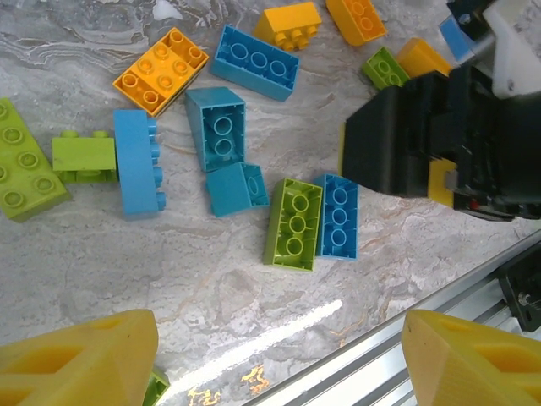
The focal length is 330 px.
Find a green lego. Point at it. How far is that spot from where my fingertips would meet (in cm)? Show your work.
Where the fingertips would meet: at (279, 328), depth ≈ 9.3 cm
Green lego: at (292, 236), depth ≈ 23.8 cm
Forward = object depth - fingertip depth = 23.8 - 9.3 = 14.5 cm
Right of the fingertips ≈ 1.1 cm
Down from the fingertips ≈ -1.2 cm
Distance = √(forward² + right² + down²) = √(14.5² + 1.1² + (-1.2)²) = 14.6 cm
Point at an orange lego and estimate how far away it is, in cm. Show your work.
Pixel: (153, 82)
Opposite edges: (144, 53), (180, 91)
Size in pixels = √((180 - 144)² + (91 - 53)²) = 52 px
Real size ≈ 3.4 cm
Depth = focal length × real size / size in pixels = 330 × 3.4 / 52 = 21.6 cm
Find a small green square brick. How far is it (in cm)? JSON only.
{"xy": [382, 68], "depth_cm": 31.9}
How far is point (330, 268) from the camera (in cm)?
26.8
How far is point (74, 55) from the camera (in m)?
0.22
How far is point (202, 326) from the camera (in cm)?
22.3
